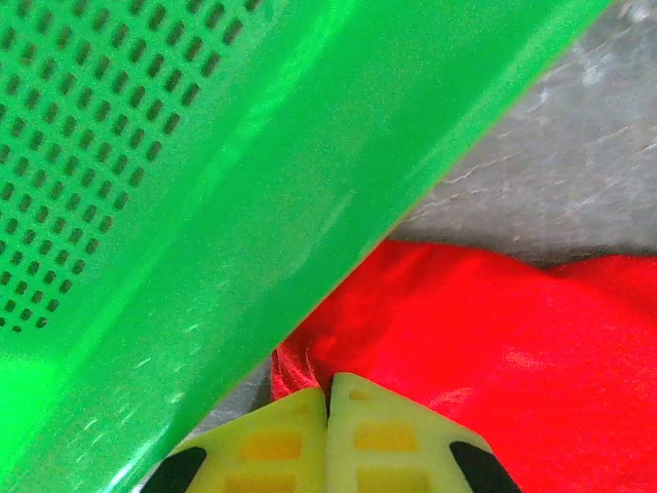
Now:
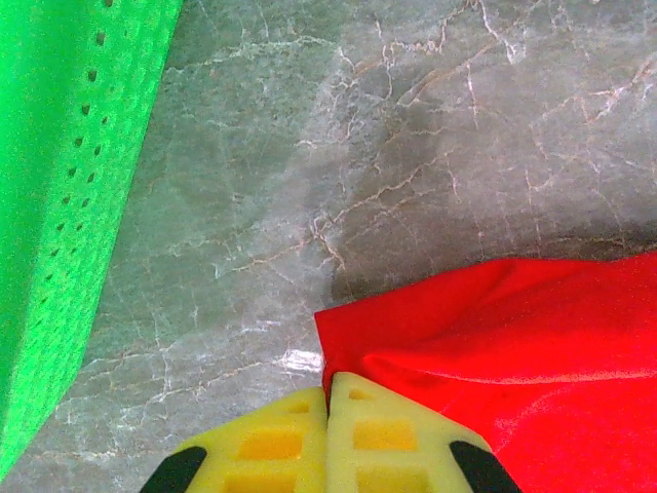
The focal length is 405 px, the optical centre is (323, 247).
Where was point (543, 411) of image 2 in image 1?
[533, 403]
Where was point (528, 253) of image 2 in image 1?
[553, 261]
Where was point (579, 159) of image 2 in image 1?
[619, 184]
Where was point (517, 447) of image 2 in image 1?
[504, 432]
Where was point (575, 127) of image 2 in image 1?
[624, 155]
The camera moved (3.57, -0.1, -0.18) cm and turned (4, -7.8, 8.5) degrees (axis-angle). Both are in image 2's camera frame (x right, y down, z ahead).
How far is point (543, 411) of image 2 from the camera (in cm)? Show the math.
Same point in image 1: (533, 403)
Lens distortion: small
Without the rotation = (533, 403) rotated by (-4, 7.8, -8.5) degrees = (643, 411)
Parallax in x = 643 - 543 = 100 px
Pixels from centre = 643 - 323 = 320 px
Depth = (focal length * move right - pixels from centre * move ahead) / parallax = (405 * 3.57 - 320 * (-0.18)) / 100 = (1445.85 - (-57.6)) / 100 = 1503.45 / 100 = 15.0 cm
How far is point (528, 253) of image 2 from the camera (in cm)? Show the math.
Same point in image 1: (553, 261)
Lens distortion: small
Without the rotation = (553, 261) rotated by (-4, 7.8, -8.5) degrees = (635, 250)
Parallax in x = 635 - 528 = 107 px
Pixels from centre = 635 - 323 = 312 px
Depth = (focal length * move right - pixels from centre * move ahead) / parallax = (405 * 3.57 - 312 * (-0.18)) / 107 = (1445.85 - (-56.16)) / 107 = 1502.01 / 107 = 14.0 cm
